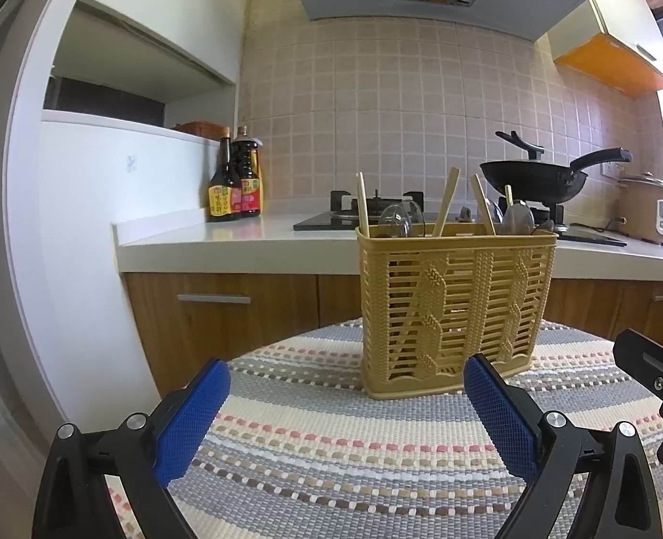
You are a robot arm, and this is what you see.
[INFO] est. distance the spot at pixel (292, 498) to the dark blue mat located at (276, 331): Not found
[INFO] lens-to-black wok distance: 52 cm
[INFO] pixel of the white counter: (234, 239)
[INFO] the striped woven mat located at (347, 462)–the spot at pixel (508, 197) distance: 30 cm
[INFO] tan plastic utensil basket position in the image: (457, 309)
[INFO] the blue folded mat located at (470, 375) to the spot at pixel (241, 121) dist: Blue folded mat not visible
